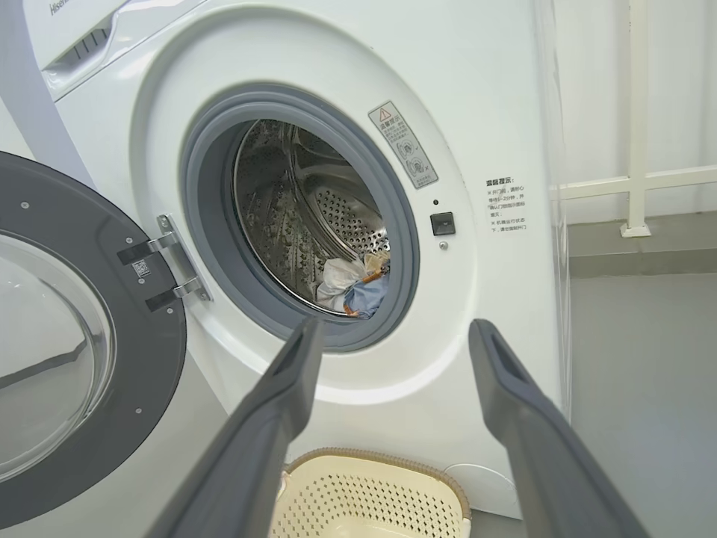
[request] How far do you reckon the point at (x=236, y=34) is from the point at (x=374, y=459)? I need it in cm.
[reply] 52.9 centimetres
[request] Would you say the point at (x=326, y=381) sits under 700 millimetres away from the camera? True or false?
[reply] true
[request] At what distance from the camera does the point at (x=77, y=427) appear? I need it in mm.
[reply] 481 millimetres
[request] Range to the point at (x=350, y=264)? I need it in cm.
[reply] 61.3 centimetres
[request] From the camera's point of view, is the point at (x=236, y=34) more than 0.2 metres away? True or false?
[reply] true
